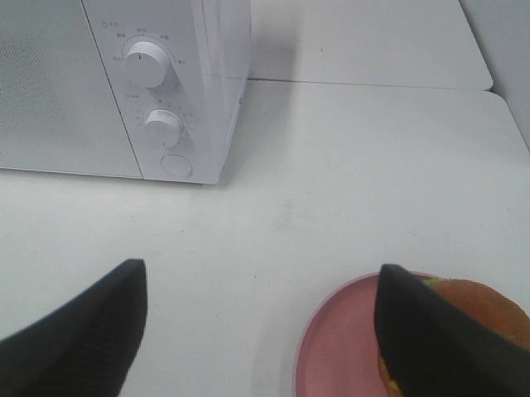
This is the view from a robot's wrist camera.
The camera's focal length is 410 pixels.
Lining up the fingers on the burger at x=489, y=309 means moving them 15.7 cm to the right and 11.2 cm down.
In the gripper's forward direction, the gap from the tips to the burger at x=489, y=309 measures 13.4 cm.
